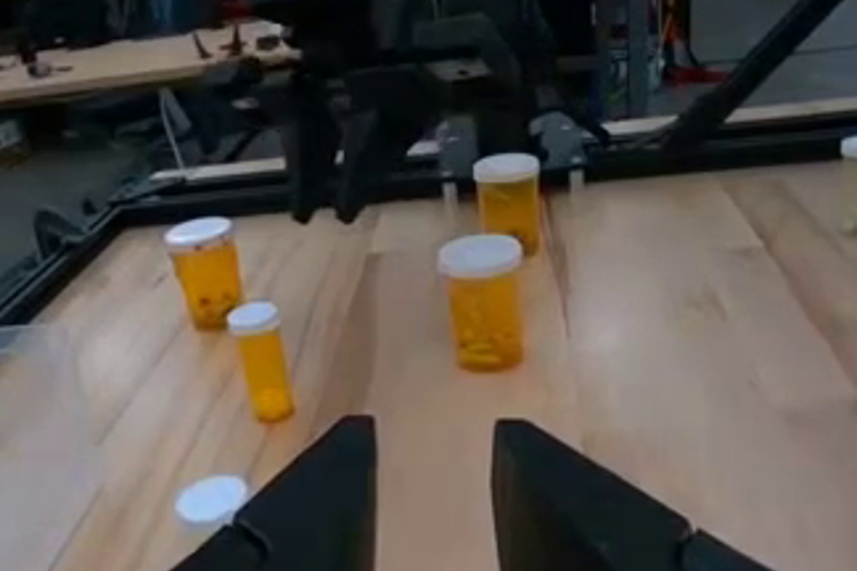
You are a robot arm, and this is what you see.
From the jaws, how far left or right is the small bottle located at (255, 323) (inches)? Left: 2.8 inches.
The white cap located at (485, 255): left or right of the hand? Right.
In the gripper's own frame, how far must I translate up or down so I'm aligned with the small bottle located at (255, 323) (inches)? Down: 3.8 inches.
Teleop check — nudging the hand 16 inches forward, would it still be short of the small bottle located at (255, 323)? No.
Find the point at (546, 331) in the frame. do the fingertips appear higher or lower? Lower.
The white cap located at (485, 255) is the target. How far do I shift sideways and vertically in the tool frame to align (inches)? Right: 2.0 inches, down: 2.7 inches.
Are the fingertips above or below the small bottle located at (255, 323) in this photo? Below.
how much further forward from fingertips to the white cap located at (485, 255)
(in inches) Approximately 13.7 inches.
